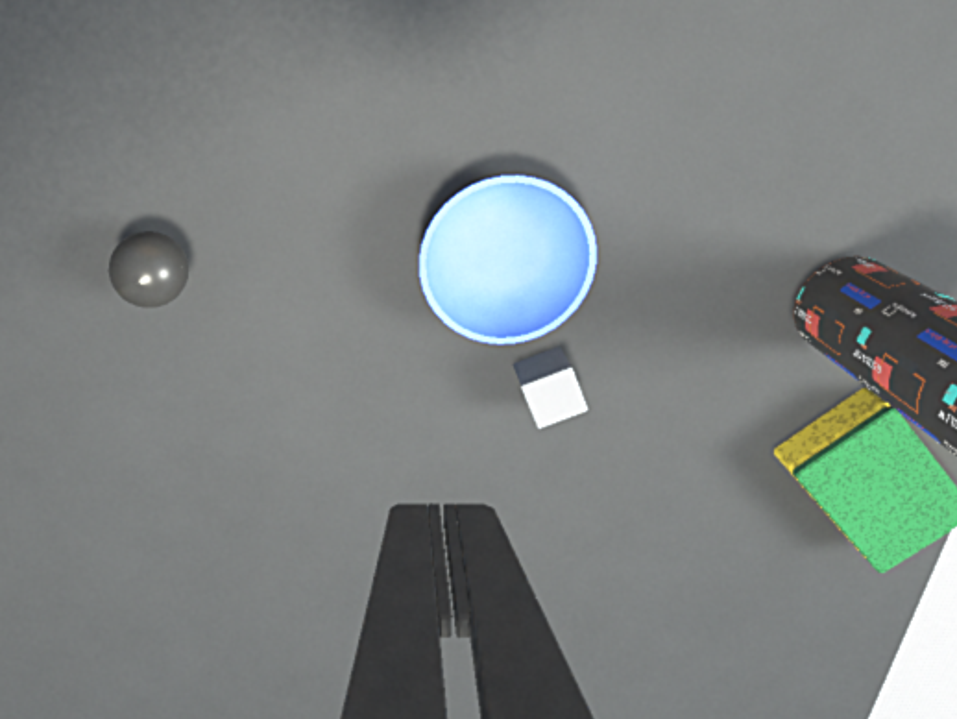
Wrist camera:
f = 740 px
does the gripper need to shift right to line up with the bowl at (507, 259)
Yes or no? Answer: Yes.
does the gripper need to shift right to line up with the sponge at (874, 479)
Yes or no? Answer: Yes.
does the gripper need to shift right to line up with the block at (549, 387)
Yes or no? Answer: Yes.
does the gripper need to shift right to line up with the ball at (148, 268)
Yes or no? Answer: No.
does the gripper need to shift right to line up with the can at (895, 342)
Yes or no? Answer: Yes.
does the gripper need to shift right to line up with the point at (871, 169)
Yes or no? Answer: Yes.
